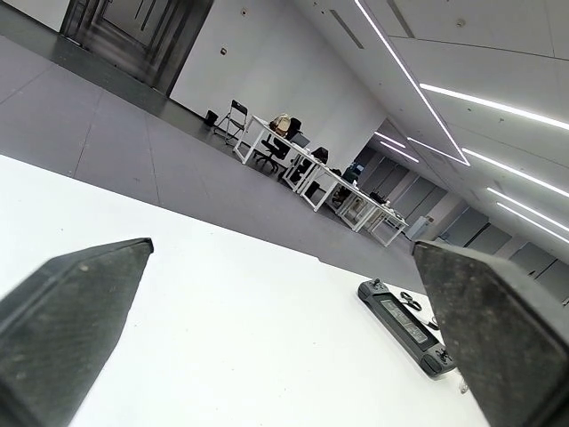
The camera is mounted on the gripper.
Query: What's the range from the camera to point (x=216, y=354), in mm? No need to be exact.
Result: Looks like 245 mm.
Query: If I'm looking through this camera, how far away is point (x=84, y=301), in mm? No need to be exact.
Result: 64 mm from the camera.
Query: How much is the distance from point (x=214, y=237) to point (x=49, y=229), in mm? No need to be exact.
Result: I'd say 201 mm.
Query: Estimate the distance that separates point (x=97, y=320) and point (x=84, y=301). I need it in mm. No need to be exact.
Result: 9 mm
Query: Could you figure out which of point (x=214, y=237) and point (x=225, y=374) is farther away?
Result: Point (x=214, y=237), by depth.
